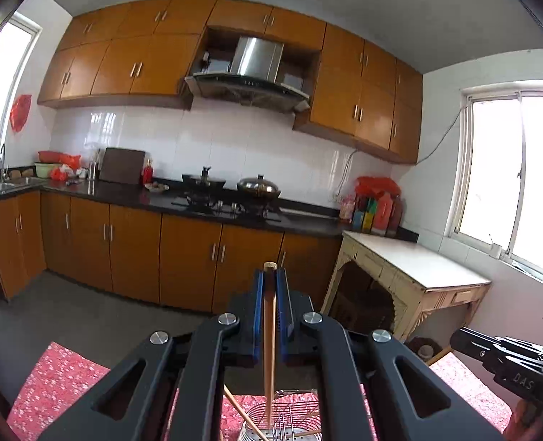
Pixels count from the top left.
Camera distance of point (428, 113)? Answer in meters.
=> 1.482m
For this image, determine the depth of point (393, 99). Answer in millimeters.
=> 1477mm
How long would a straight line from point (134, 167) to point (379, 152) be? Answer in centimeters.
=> 210.3cm
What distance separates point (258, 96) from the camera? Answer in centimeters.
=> 140.2cm
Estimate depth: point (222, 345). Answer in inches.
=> 2.6in
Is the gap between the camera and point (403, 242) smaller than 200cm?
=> yes
